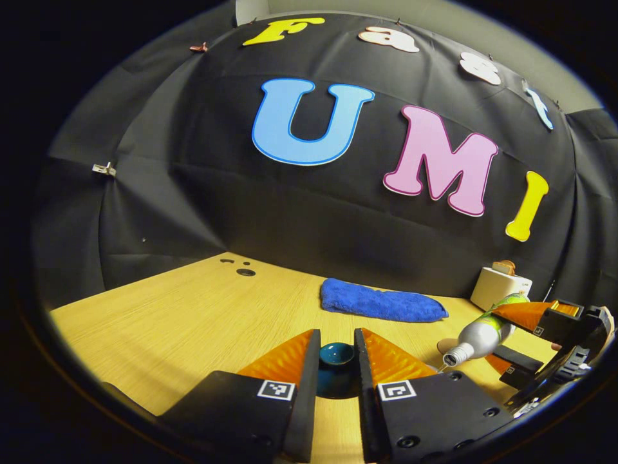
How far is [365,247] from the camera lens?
573mm

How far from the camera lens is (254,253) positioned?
0.659 m

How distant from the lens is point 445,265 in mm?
538

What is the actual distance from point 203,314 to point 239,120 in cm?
57.7

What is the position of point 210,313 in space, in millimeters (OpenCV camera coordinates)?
(-174, 153, 298)

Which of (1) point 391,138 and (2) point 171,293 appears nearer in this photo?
(2) point 171,293

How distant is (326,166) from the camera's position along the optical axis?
53.8cm

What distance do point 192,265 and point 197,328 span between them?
0.971 feet

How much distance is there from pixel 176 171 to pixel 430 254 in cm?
88.0

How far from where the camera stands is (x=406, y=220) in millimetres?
531

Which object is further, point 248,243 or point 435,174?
point 248,243

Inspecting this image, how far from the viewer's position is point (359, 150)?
0.514 m

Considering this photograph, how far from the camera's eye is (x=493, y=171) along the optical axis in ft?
1.409

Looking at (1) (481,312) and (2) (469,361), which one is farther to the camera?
(1) (481,312)

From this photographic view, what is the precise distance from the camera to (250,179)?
0.575 m

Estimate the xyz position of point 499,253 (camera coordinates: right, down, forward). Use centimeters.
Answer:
(64.3, 7.9, 47.3)

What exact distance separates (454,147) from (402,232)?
34.4 centimetres

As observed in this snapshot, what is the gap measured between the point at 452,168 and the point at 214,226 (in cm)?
76.9

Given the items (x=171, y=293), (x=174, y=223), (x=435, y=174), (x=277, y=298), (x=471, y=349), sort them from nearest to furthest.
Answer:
1. (x=471, y=349)
2. (x=171, y=293)
3. (x=277, y=298)
4. (x=435, y=174)
5. (x=174, y=223)

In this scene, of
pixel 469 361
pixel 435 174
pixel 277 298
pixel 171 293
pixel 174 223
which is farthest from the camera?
pixel 174 223

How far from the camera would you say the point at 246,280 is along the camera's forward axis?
499mm

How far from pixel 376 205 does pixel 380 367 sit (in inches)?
20.13

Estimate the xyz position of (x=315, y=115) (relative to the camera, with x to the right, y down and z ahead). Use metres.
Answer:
(0.006, -0.373, 0.499)
